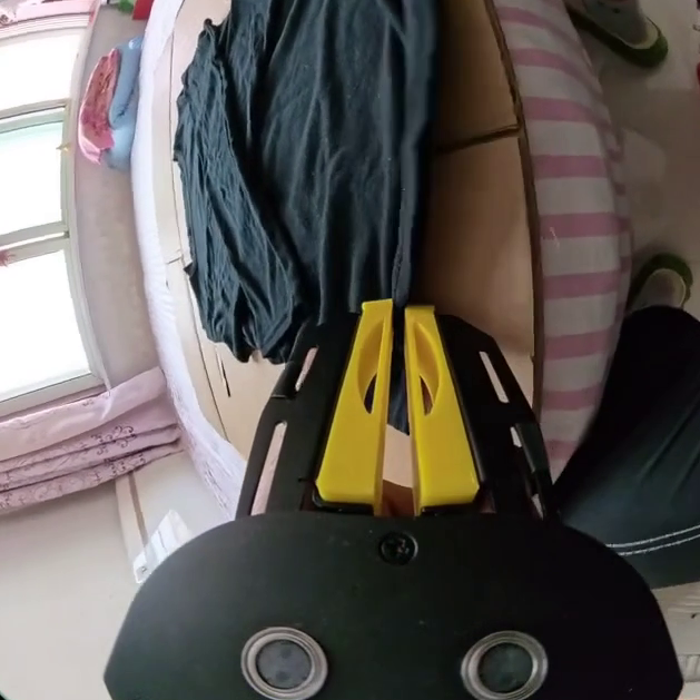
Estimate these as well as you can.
Seen from the camera, the spot at pixel (x=167, y=335) lies at a depth of 81.5 inches.
Seen from the camera, the spot at pixel (x=188, y=309) lies at a depth of 45.6 inches.
Seen from the camera, the spot at pixel (x=561, y=186) lies at a depth of 6.5 inches.
Seen from the camera, the spot at pixel (x=550, y=375) lies at a depth of 7.9 inches.
Seen from the camera, the spot at pixel (x=184, y=381) lies at a depth of 78.1 inches.
Seen from the camera, the spot at pixel (x=248, y=175) lies at a depth of 13.4 inches.
The spot at pixel (x=156, y=115) sits 40.3 inches from the camera.
